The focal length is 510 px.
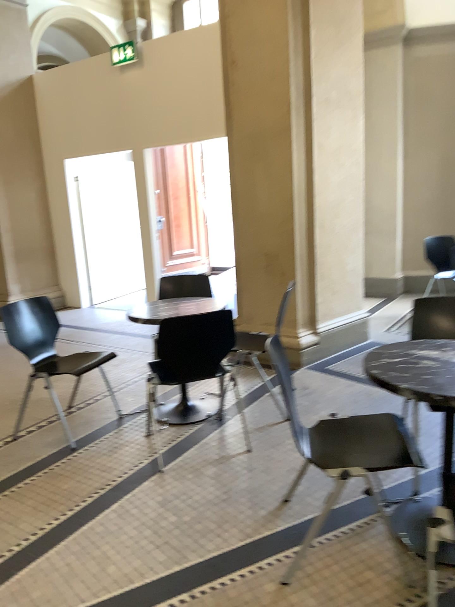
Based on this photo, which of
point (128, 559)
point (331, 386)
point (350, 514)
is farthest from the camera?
point (331, 386)

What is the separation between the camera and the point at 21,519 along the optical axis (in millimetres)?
2324

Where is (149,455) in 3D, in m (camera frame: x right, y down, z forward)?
(-0.44, 0.85, 2.81)

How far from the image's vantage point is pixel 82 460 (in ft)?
9.25

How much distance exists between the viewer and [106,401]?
3.61 metres

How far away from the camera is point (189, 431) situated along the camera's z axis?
306 cm

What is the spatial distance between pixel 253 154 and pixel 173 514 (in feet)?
9.23

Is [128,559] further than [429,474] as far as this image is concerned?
No

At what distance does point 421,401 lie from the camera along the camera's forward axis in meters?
1.74

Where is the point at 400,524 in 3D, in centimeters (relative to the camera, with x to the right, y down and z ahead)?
(71, 92, 210)

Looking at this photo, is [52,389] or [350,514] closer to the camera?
[350,514]

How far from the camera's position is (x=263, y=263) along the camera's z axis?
4.20 m

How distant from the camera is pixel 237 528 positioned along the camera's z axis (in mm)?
2141

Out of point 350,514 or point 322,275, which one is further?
point 322,275

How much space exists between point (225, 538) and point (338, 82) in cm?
351

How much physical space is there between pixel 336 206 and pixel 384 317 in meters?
1.37

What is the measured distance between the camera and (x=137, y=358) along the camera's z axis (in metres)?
4.51

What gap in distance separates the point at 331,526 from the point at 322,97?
3.16m

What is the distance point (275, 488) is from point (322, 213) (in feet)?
7.96

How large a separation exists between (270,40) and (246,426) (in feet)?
9.19

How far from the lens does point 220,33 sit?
4.05 meters

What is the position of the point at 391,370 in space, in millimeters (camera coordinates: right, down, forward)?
(600, 251, 1865)

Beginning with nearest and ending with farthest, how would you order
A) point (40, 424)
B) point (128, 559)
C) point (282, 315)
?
1. point (128, 559)
2. point (40, 424)
3. point (282, 315)
